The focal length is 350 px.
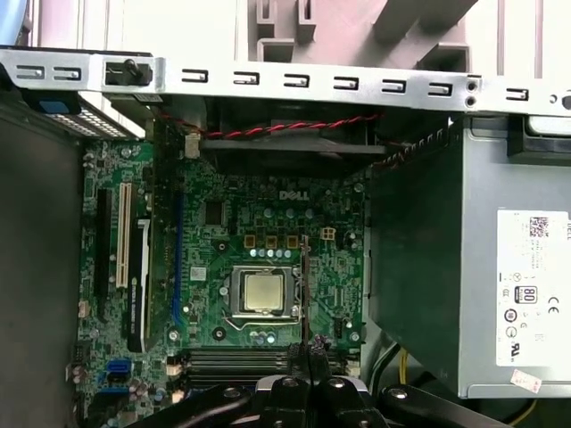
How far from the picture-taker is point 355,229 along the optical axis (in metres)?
0.32

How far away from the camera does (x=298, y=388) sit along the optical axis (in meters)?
0.11

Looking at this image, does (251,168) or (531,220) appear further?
(251,168)

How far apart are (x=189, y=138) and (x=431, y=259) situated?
7.80 inches

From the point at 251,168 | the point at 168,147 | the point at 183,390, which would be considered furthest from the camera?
the point at 183,390

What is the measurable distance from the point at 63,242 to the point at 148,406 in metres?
0.15

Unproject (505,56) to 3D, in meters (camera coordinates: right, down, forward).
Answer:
(0.215, -0.158, 0.341)

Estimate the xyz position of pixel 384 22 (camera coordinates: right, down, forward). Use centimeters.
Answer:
(8.7, -17.2, 30.8)

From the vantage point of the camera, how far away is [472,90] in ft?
0.53

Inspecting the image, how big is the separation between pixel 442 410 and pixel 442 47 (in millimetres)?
291

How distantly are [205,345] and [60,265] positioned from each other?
133 millimetres

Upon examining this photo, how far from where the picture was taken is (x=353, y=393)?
108mm

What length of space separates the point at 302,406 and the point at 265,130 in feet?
0.37

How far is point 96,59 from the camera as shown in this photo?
14.9 cm

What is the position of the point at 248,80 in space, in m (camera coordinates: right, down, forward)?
(-0.016, -0.060, 0.153)

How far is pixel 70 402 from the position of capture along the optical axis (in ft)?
0.93

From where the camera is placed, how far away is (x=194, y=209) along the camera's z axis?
305mm

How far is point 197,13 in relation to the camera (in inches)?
12.65

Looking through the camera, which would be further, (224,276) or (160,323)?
(224,276)

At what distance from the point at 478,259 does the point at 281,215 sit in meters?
0.17

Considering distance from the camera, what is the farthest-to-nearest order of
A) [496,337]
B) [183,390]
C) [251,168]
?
1. [183,390]
2. [251,168]
3. [496,337]

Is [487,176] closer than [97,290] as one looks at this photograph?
Yes

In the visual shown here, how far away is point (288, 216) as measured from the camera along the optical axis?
0.31 meters
